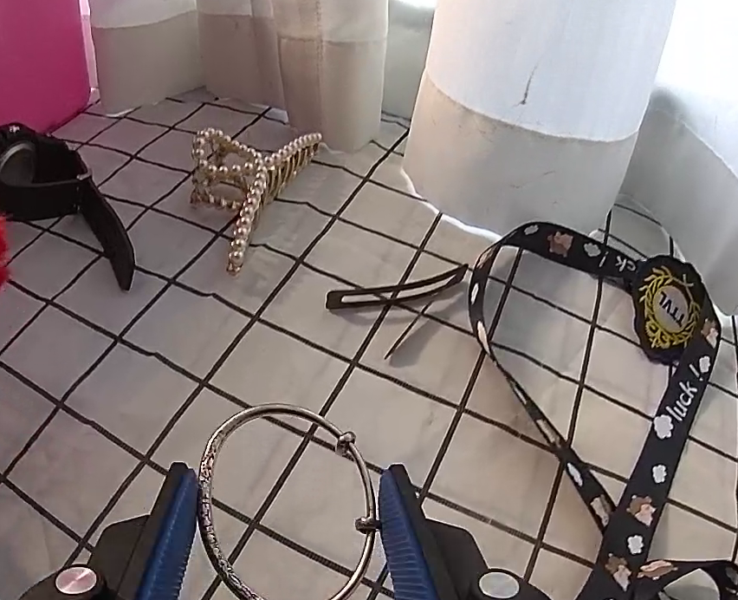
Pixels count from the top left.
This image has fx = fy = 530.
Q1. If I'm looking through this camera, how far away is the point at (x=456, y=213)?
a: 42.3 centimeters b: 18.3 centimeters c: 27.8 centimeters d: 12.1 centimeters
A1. c: 27.8 centimeters

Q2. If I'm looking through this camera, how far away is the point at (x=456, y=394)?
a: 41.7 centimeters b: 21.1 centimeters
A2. b: 21.1 centimeters

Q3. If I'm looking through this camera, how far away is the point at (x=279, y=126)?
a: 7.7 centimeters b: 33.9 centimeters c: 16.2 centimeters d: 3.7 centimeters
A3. b: 33.9 centimeters

